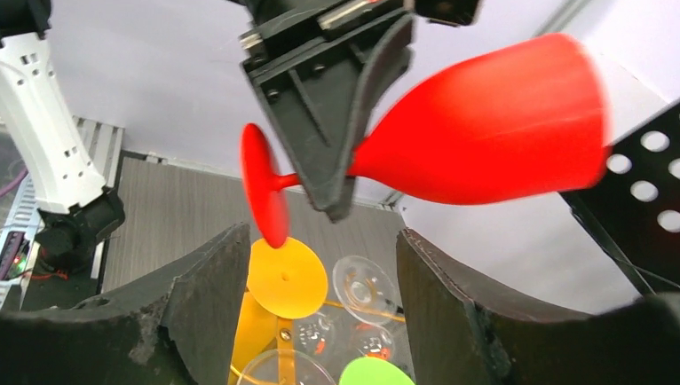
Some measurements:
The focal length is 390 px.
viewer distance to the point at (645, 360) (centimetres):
3.8
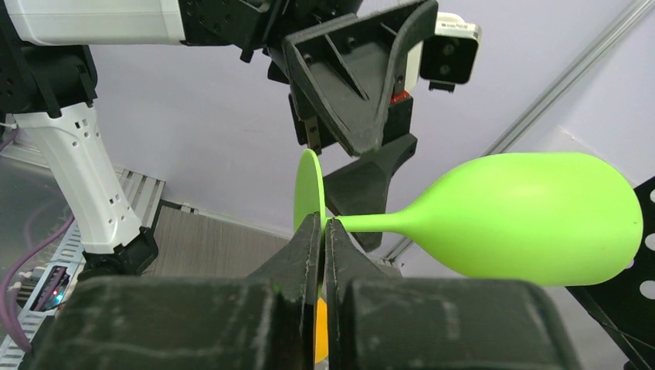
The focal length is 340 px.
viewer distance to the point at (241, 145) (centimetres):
76.7
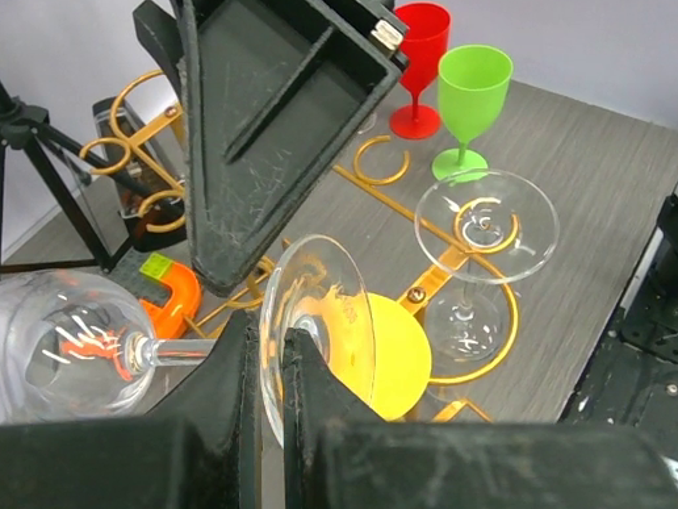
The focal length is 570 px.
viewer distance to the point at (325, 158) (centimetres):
16.7
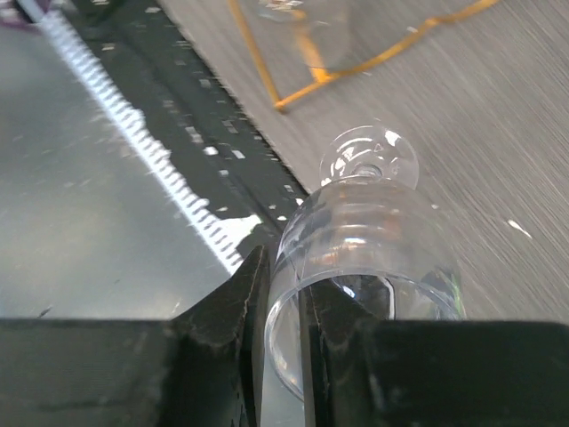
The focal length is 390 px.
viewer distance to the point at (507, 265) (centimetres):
39.8
